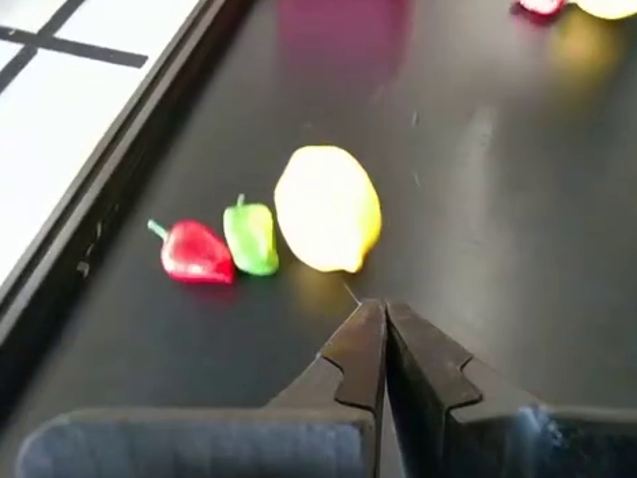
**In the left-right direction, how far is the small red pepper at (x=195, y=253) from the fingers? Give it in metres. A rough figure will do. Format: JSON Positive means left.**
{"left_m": 0.09}

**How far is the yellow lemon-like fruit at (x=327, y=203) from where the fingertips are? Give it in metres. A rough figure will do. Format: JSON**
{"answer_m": 0.11}

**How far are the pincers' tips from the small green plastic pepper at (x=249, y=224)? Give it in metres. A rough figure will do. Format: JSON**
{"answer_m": 0.13}

